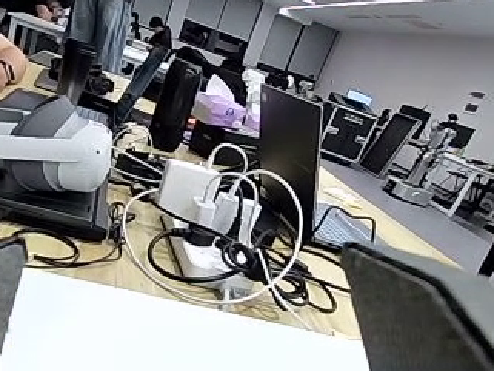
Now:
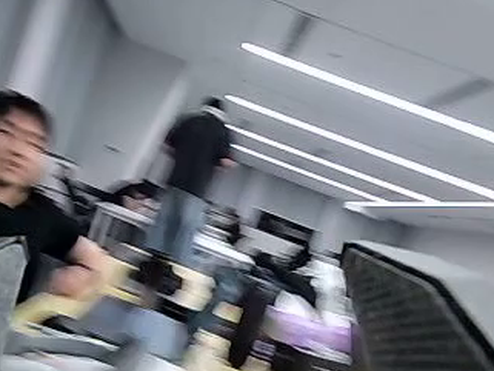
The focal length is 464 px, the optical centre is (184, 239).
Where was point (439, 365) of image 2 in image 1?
on the gripper
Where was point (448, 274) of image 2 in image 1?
on the gripper
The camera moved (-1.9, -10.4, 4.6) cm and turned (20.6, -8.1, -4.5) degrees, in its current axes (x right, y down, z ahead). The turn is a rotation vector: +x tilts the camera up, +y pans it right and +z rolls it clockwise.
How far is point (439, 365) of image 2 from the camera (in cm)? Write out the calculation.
Same point in image 1: it moves with the camera, so can't triangulate
Estimated depth ≈ 6.5 cm
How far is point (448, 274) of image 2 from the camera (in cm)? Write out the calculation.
Same point in image 1: it moves with the camera, so can't triangulate
Estimated depth ≈ 7.0 cm
